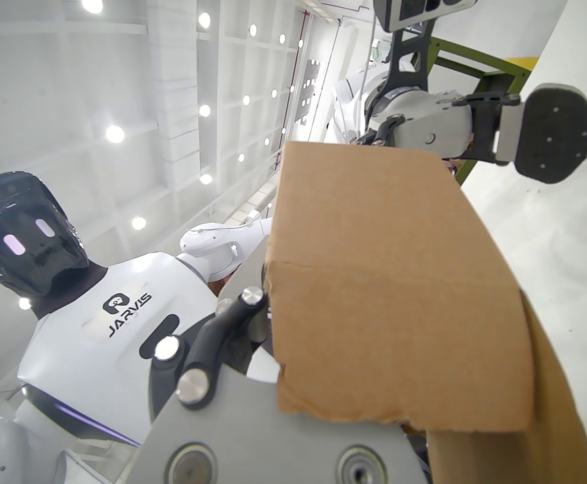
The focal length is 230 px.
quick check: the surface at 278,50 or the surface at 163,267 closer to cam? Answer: The surface at 163,267
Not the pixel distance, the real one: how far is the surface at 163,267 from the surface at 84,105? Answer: Approx. 3.802 m
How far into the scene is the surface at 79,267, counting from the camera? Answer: Approx. 0.385 m
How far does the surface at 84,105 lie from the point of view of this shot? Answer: Approx. 2.588 m
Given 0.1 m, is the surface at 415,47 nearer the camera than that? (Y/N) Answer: N
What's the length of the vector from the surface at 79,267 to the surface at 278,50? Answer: Approx. 6.896 m
